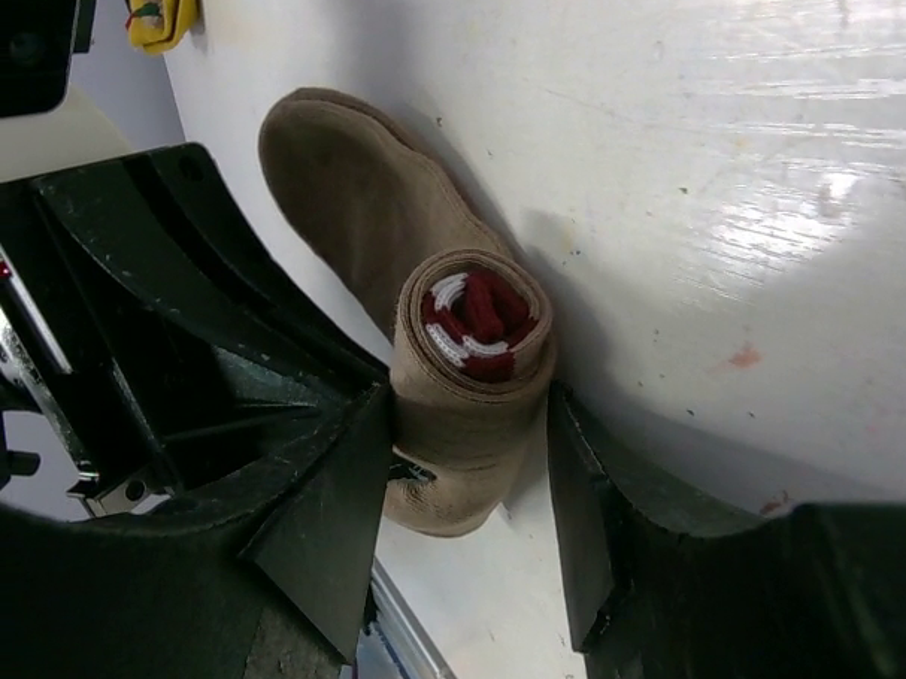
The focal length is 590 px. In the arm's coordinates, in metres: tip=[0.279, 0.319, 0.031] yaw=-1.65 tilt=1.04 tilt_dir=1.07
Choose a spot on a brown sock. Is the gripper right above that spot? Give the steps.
Brown sock: at (355, 184)
Spot straight below the gripper: (468, 402)
Gap right in the picture ≈ -0.078 m
Gap up in the picture ≈ 0.038 m
Picture right, in the arm's axes = (cos(yaw), sin(yaw)) = (cos(-1.65), sin(-1.65)) = (-0.079, -0.997)
Picture up, in the arm's axes = (-sin(yaw), cos(yaw)) = (0.997, -0.079)
Move = gap right × picture right + gap up × picture up = -0.078 × (-0.079, -0.997) + 0.038 × (0.997, -0.079) = (0.044, 0.075) m
Target = tip + move = (0.279, 0.319) + (0.044, 0.075) = (0.323, 0.394) m
Distance to move = √(0.044² + 0.075²) = 0.087 m
Lined up (within 0.02 m)? 0.087 ≥ 0.02, so no
